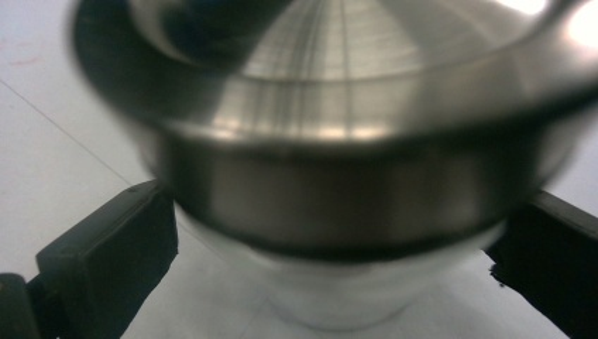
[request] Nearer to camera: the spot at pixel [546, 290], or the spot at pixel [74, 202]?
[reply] The spot at pixel [546, 290].
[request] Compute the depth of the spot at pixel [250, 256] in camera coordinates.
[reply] 12.9 cm.
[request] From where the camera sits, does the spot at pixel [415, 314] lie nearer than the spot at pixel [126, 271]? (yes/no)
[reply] No.
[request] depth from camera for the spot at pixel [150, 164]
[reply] 16.0 cm.
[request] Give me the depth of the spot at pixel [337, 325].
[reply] 11.2 cm.
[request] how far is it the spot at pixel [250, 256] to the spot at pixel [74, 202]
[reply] 9.6 cm.
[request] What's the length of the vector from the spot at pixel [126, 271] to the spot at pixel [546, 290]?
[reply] 9.3 cm.
